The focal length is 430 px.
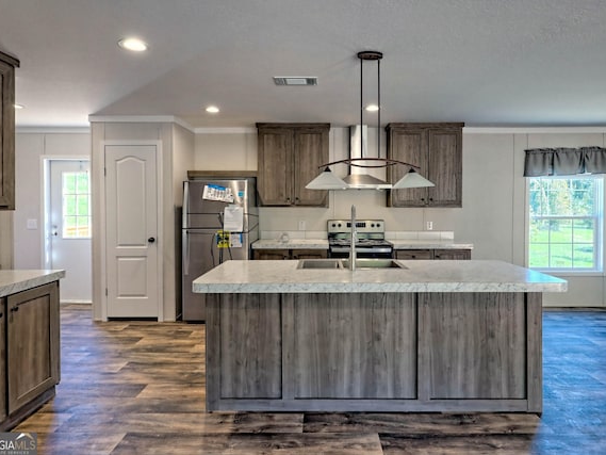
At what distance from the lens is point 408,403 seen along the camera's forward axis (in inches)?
105

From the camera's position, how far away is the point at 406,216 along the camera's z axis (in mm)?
5647

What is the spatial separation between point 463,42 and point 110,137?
12.8 feet

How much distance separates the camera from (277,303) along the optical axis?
8.86 feet

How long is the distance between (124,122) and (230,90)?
1.74 m

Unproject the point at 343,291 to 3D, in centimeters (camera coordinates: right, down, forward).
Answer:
(23, 36, 243)

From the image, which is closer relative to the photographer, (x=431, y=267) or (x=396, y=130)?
(x=431, y=267)

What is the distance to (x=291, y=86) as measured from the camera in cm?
374

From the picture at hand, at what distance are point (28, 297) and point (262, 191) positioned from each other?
3.15m

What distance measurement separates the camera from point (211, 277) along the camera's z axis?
268 centimetres

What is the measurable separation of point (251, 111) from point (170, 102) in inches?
33.5

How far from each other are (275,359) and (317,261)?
98 cm

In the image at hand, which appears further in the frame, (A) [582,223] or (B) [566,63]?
(A) [582,223]

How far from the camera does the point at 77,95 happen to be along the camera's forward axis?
404cm

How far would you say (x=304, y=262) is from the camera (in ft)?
11.0

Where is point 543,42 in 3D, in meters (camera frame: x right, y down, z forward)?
(1.50, -1.16, 2.69)

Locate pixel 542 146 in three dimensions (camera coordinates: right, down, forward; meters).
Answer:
(3.11, -1.05, 5.60)

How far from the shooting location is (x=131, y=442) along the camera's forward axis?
239 cm

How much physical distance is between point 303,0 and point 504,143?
14.2ft

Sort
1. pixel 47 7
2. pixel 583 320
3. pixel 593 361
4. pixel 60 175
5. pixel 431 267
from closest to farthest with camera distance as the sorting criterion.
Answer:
pixel 47 7 < pixel 431 267 < pixel 593 361 < pixel 583 320 < pixel 60 175

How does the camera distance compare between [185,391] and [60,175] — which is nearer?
[185,391]

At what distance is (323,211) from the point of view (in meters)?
5.69

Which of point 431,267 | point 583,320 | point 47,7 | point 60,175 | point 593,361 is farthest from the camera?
point 60,175
